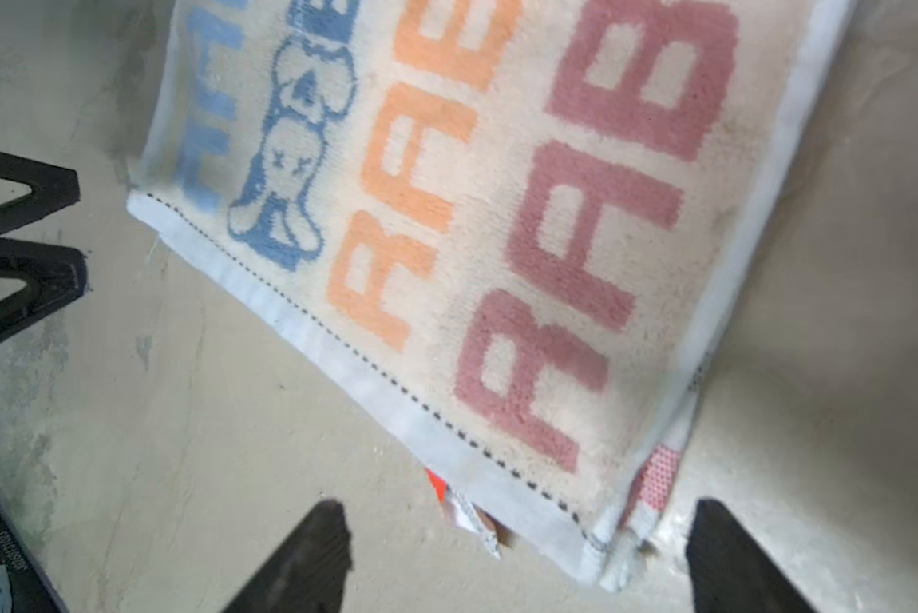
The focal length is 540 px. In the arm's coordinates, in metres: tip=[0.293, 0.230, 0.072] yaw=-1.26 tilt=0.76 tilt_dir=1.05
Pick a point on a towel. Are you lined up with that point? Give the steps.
Towel: at (508, 131)
Where the gripper would land if lowered vertically: (629, 447)
Error right in the picture ≈ -0.034 m
Error up in the picture ≈ 0.081 m
Picture right, in the arm's axes = (cos(yaw), sin(yaw)) = (cos(-1.26), sin(-1.26)) = (0.306, -0.952)
Picture up, in the arm's axes = (-sin(yaw), cos(yaw)) = (0.952, 0.306)
Move = error right × picture right + error up × picture up = -0.034 × (0.306, -0.952) + 0.081 × (0.952, 0.306) = (0.067, 0.057) m
Goal = tip + move = (0.293, 0.230) + (0.067, 0.057) = (0.360, 0.287) m
Length of the move = √(0.067² + 0.057²) = 0.088 m
Lined up (within 0.02 m)? 0.088 ≥ 0.02, so no
